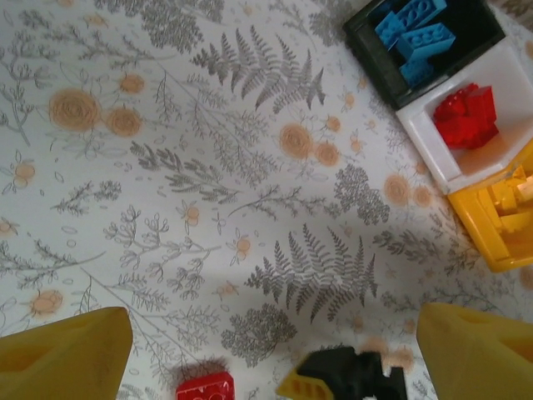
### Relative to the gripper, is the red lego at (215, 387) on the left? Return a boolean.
true

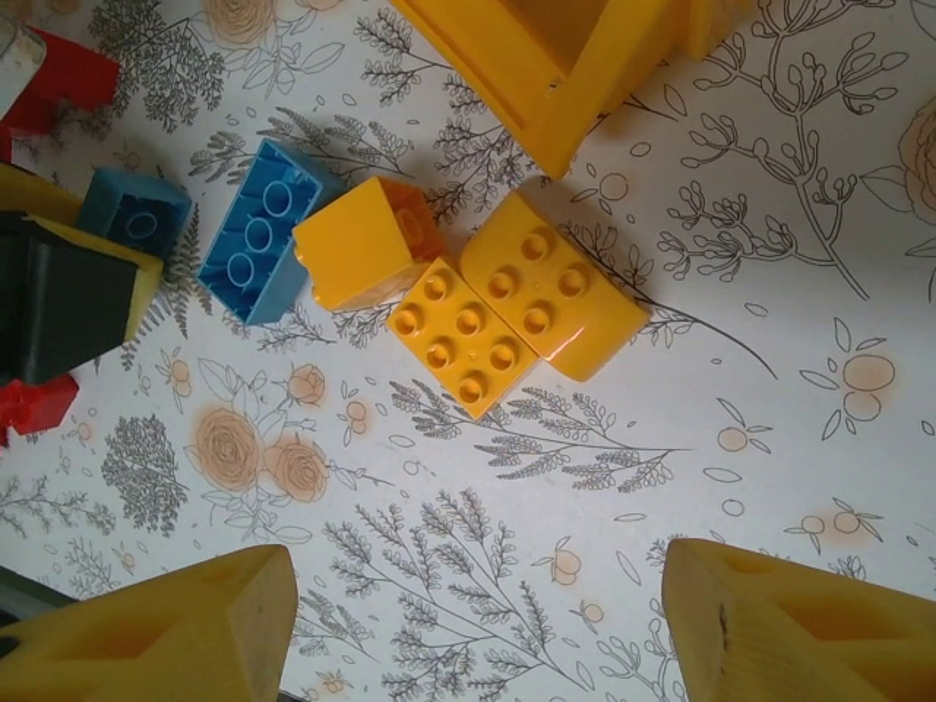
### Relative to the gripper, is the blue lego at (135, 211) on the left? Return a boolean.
true

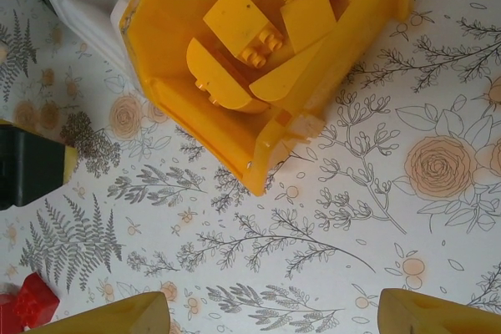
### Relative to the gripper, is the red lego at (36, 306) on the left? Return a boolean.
true

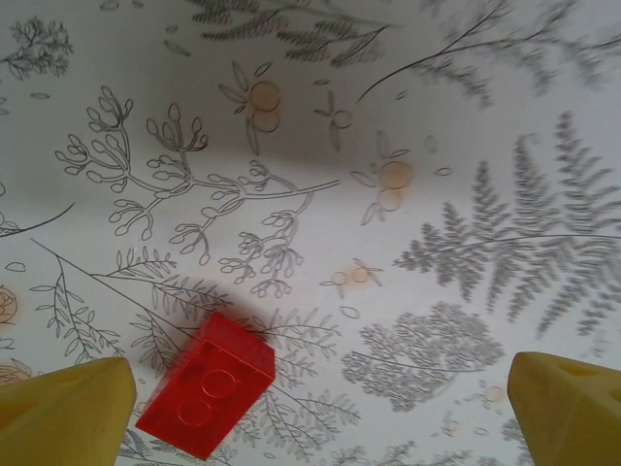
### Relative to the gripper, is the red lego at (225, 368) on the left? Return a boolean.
true

